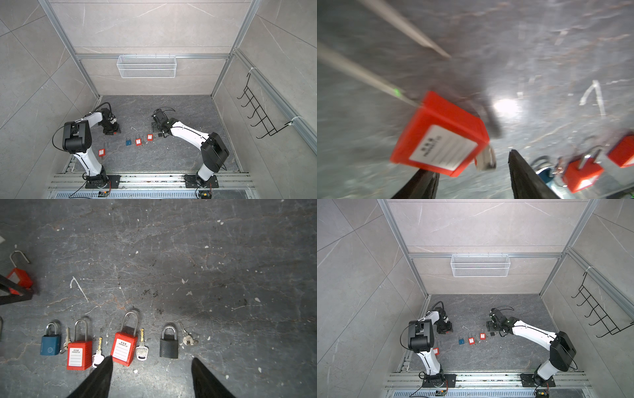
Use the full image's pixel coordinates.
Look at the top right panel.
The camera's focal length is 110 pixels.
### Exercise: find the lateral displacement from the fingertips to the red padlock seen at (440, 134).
left 1.8 cm

